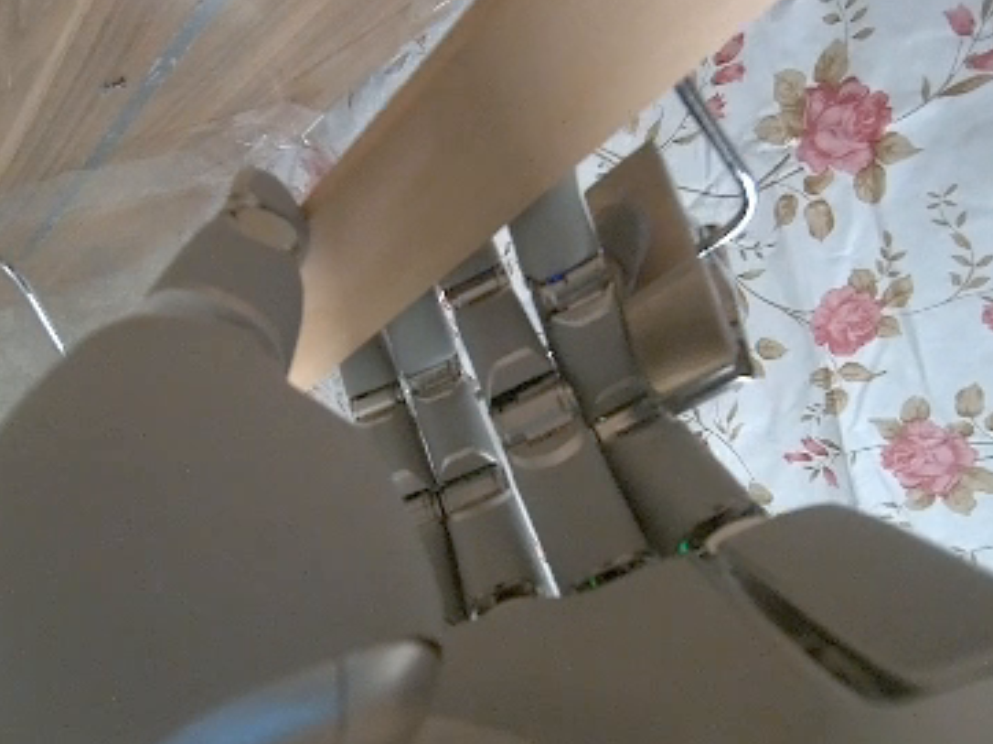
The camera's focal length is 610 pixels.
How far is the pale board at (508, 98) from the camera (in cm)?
9.6
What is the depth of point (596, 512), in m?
0.109
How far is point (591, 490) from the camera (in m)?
0.110
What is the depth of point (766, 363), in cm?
52.7
